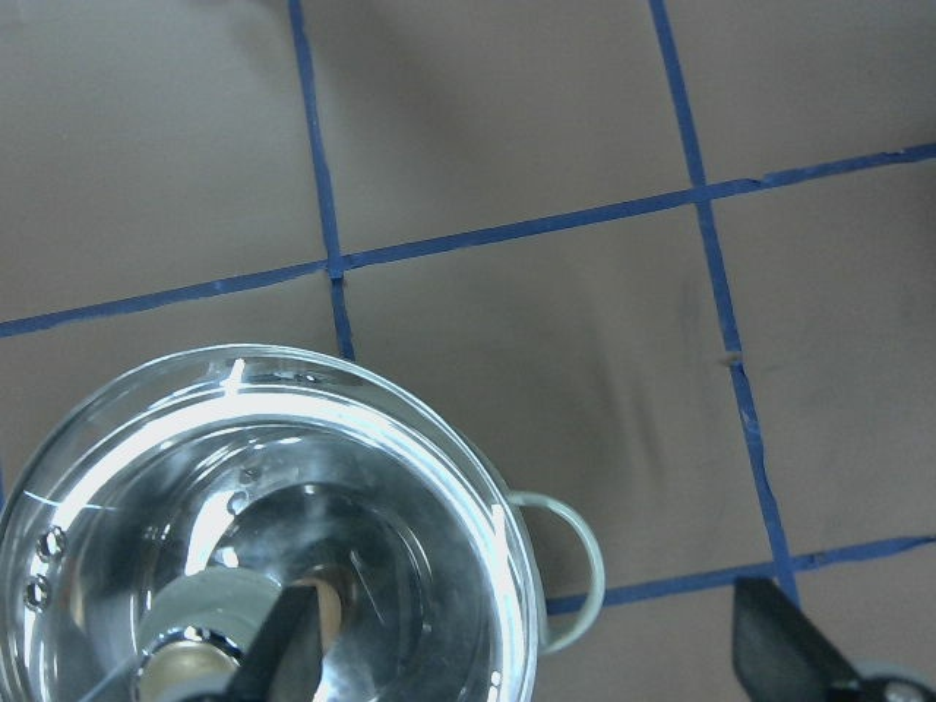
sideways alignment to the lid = Left by 0.15 m
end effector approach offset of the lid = 0.21 m
